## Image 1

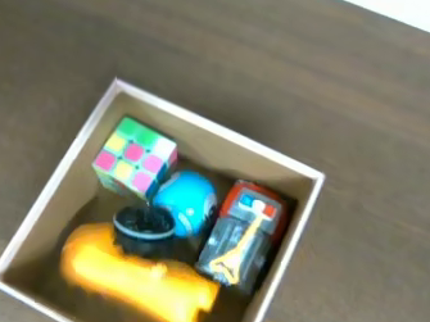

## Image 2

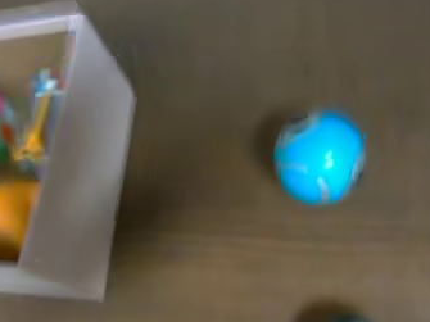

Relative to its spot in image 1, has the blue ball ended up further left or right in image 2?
right

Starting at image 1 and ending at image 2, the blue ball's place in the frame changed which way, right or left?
right

